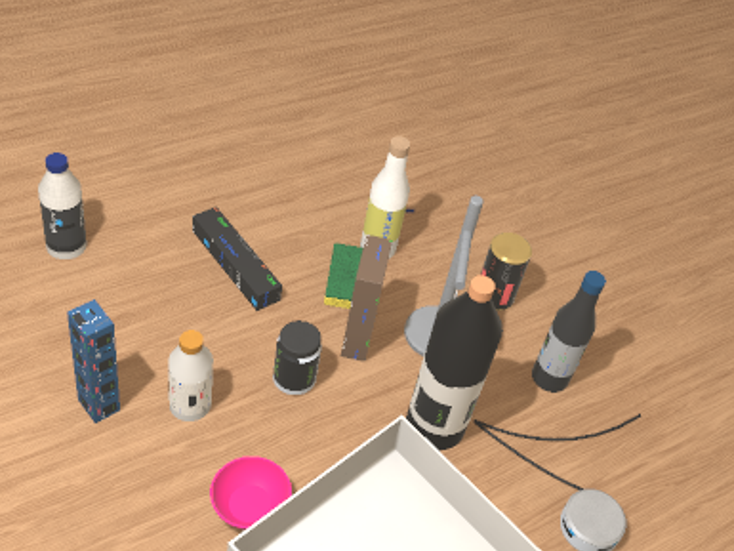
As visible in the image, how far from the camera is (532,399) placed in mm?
1496

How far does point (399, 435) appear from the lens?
1.378 m

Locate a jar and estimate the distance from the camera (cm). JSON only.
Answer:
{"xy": [296, 357], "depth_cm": 137.6}

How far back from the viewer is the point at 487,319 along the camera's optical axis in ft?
4.040

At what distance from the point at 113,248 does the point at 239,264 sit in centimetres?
20.4

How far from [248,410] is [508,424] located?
376mm

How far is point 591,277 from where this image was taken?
53.50 inches

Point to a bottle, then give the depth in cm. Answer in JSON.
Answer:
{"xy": [456, 365], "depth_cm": 126.6}

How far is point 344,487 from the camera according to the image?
1.355 m

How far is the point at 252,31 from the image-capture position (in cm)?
200.5

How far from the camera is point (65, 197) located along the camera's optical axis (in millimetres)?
1462

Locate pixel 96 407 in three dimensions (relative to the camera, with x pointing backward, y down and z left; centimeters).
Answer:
(-134.6, 17.4, 35.6)

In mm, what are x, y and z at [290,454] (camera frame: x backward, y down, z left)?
(-1381, 245, 103)

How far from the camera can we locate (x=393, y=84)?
1.956 metres

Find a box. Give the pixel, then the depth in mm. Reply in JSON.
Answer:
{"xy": [237, 258], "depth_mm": 1552}

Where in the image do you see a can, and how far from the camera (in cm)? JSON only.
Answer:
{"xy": [593, 521], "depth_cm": 133.2}
